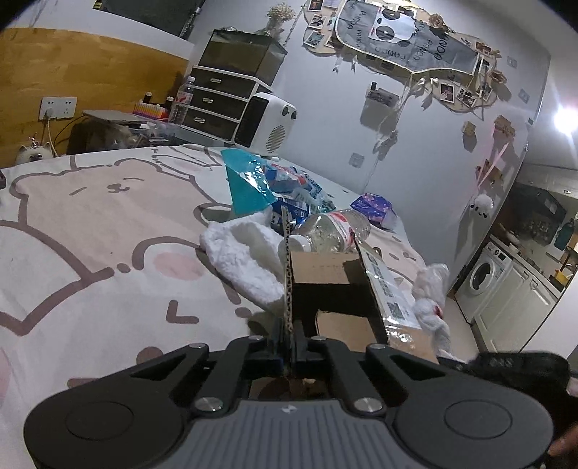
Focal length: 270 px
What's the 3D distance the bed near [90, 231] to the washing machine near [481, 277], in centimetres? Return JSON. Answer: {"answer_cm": 317.6}
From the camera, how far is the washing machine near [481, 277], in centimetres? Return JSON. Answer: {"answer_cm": 239.5}
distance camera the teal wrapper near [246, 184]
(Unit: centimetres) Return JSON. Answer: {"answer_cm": 33.3}
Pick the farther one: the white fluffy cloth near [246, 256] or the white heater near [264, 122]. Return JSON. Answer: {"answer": "white heater"}
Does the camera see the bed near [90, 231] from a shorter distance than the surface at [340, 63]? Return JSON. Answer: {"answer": true}
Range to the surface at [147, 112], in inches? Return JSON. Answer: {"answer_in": 37.9}
